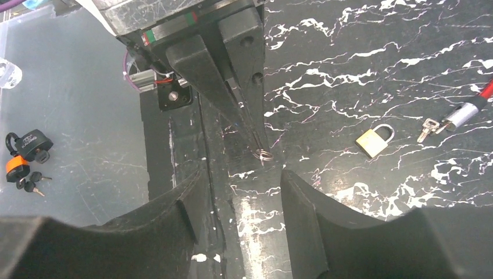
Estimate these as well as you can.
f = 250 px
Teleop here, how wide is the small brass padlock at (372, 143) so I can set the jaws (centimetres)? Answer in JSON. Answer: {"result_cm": 3.6}
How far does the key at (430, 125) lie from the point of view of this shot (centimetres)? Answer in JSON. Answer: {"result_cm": 38.6}
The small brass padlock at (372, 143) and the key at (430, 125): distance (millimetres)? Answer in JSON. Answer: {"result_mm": 93}
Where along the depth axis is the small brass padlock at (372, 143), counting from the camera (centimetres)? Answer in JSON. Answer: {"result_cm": 39.2}
